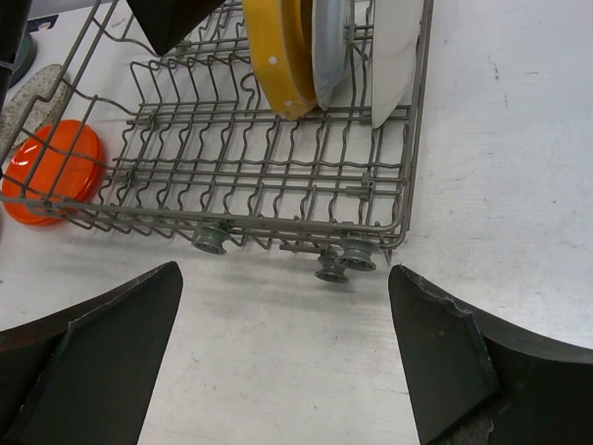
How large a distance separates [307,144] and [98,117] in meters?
0.33

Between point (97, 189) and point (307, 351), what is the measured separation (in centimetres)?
33.8

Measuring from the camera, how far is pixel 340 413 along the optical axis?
0.30 metres

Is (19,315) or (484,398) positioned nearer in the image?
(484,398)

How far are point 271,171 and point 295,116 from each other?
0.216 feet

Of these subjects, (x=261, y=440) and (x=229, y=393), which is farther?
(x=229, y=393)

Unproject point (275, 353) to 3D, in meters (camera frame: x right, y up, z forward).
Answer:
(-0.018, -0.117, 0.340)

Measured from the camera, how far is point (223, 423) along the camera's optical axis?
0.33 metres

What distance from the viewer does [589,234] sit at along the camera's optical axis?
0.986 feet

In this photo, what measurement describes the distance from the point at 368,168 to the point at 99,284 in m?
0.32

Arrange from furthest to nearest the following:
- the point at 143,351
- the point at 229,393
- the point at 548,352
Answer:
the point at 229,393 → the point at 143,351 → the point at 548,352

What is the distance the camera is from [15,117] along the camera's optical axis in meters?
0.60

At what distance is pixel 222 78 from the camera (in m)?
0.50

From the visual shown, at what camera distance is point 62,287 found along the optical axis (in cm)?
44.7

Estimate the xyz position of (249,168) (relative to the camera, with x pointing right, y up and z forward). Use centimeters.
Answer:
(-5.2, 6.0, 42.6)

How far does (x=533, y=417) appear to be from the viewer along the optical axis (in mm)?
59

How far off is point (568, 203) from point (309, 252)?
8.71 inches

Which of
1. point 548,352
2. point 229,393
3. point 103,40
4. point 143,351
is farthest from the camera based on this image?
point 103,40

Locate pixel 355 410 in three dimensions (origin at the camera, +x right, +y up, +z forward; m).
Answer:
(0.047, -0.151, 0.303)

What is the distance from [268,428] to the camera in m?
0.32

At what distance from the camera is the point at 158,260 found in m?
0.42

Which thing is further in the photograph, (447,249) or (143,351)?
(447,249)

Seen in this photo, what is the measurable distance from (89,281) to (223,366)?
0.661 ft
